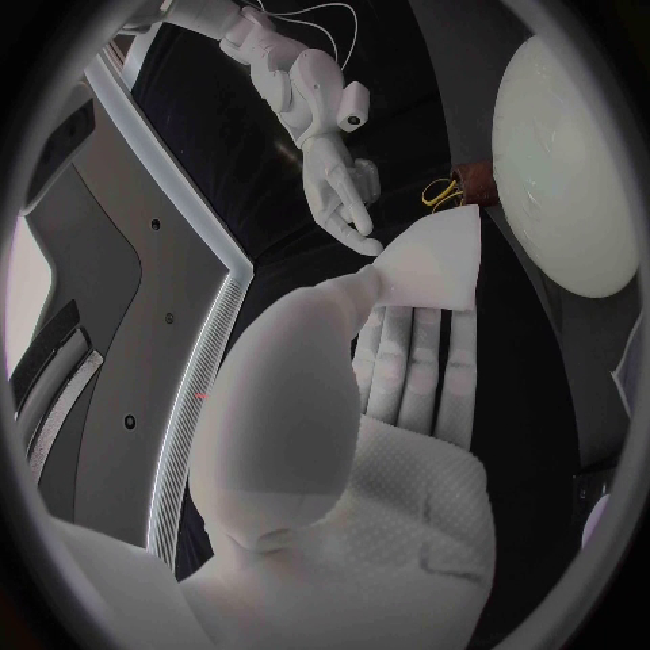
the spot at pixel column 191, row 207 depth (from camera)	1.08 m
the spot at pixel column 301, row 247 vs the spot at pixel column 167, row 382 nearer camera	The spot at pixel column 167, row 382
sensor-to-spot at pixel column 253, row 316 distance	1.34 m
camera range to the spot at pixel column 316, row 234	1.26 m
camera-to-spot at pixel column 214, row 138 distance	0.82 m
